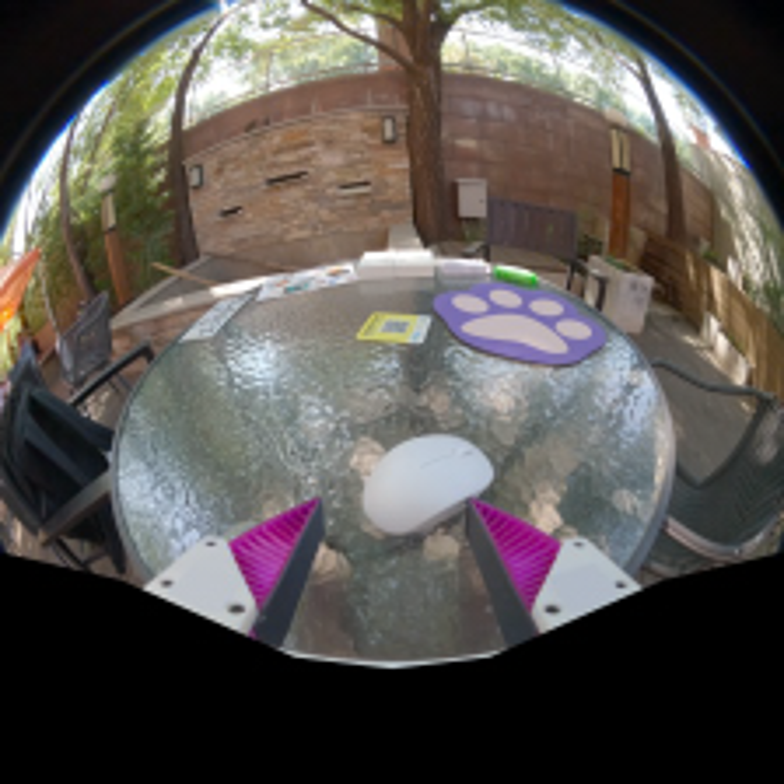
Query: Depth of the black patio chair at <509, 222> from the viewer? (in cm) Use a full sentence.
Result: The depth of the black patio chair at <509, 222> is 127.5 cm.
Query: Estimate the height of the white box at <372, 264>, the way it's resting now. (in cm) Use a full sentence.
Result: As it sits, the white box at <372, 264> is 3.2 cm tall.
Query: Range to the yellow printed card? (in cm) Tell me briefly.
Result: The depth of the yellow printed card is 41.7 cm.
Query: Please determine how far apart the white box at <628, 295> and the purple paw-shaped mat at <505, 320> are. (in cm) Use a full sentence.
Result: Between the white box at <628, 295> and the purple paw-shaped mat at <505, 320>, the distance is 207.5 cm.
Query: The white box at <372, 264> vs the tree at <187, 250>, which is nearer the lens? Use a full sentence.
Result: Of the white box at <372, 264> and the tree at <187, 250>, nearest the camera position is the white box.
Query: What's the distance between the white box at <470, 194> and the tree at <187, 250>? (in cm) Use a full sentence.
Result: The tree at <187, 250> lies at a distance from the white box at <470, 194> of about 338.2 cm.
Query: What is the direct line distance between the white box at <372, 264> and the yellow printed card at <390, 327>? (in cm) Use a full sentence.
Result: The vector from the white box at <372, 264> to the yellow printed card at <390, 327> has a length of 23.3 cm.
